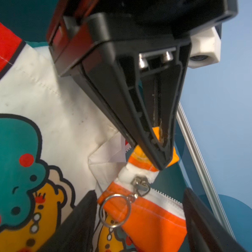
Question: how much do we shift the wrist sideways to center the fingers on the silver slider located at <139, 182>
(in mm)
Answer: Right: 3 mm.

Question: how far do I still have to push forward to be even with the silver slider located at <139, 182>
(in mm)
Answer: 13 mm.

